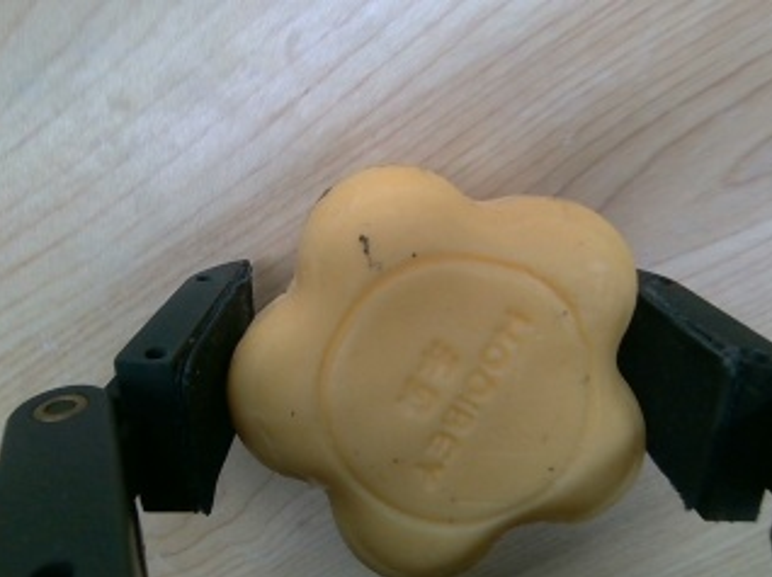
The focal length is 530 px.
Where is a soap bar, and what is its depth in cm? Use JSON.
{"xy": [430, 393], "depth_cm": 6.6}
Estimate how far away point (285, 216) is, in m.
0.10
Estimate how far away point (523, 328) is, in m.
0.07
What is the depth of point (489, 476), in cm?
6.7
